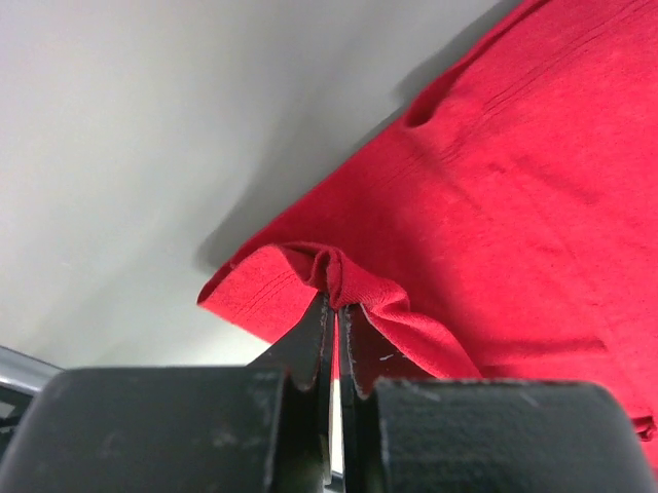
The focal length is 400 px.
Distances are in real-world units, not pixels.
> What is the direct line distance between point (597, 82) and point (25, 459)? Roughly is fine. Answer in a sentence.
The distance of point (597, 82) from point (25, 459) is about 19 centimeters.
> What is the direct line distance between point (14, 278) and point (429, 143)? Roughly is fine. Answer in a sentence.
The distance of point (14, 278) from point (429, 143) is about 23 centimeters.
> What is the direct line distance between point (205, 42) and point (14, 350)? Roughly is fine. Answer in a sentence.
The distance of point (205, 42) from point (14, 350) is about 25 centimeters.
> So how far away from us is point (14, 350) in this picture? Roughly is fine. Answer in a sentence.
The distance between the lens and point (14, 350) is 26 centimeters.
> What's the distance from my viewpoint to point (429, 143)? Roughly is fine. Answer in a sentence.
The camera is separated from point (429, 143) by 16 centimeters.
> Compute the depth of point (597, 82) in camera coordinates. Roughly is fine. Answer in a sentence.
Point (597, 82) lies at roughly 15 centimeters from the camera.
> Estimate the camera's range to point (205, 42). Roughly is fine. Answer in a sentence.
The camera is separated from point (205, 42) by 14 centimeters.
